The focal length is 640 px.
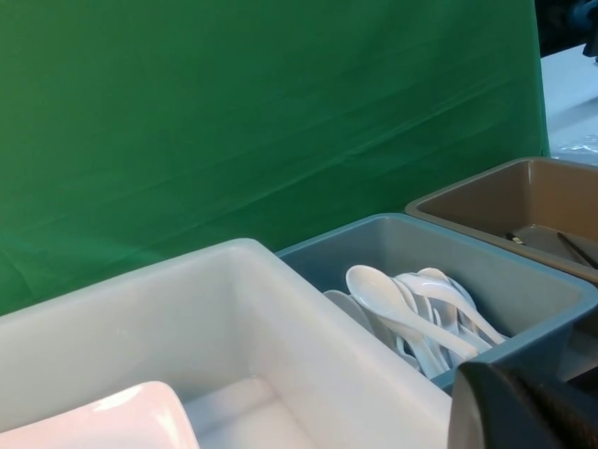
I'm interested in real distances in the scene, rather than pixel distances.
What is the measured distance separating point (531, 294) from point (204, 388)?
33.6 cm

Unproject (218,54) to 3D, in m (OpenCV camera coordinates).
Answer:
(-0.084, -0.178, 0.672)

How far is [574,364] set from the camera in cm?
62.3

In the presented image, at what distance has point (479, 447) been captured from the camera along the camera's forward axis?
0.091m

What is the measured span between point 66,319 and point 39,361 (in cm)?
4.6

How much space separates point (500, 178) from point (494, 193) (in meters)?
0.021

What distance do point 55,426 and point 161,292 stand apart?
0.156 metres

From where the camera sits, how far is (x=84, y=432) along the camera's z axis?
1.879 feet

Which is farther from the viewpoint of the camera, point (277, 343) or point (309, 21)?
point (309, 21)

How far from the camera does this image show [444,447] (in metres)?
0.367

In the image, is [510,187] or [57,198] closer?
[57,198]

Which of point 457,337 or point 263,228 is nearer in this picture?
point 457,337

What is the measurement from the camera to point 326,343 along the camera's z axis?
0.492 m

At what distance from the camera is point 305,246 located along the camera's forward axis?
75.2 centimetres

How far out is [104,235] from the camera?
26.04 inches

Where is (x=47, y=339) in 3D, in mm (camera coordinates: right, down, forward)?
(-232, 107, 582)

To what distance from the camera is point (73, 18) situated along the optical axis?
59.4 cm

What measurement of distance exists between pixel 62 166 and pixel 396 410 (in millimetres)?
404

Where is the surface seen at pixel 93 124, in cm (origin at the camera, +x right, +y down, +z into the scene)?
(-20.3, -9.9, 62.8)

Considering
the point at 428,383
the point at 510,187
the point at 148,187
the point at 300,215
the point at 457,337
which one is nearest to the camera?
the point at 428,383

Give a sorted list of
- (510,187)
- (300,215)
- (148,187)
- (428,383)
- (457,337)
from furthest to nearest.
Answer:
(510,187) > (300,215) > (148,187) > (457,337) > (428,383)

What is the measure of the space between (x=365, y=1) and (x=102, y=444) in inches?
21.40

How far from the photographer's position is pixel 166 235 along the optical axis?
696 millimetres
